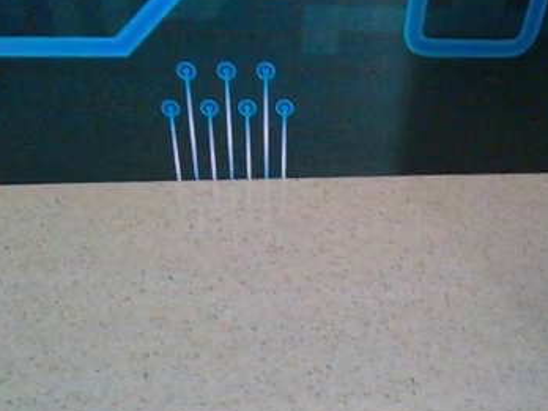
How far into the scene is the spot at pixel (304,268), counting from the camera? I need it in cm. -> 57.0 cm
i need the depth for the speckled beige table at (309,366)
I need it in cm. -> 48.7 cm
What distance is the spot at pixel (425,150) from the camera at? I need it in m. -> 0.662 m
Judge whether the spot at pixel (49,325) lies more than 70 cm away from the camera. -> No
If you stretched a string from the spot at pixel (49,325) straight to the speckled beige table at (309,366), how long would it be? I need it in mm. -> 218 mm
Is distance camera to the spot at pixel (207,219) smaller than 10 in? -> No
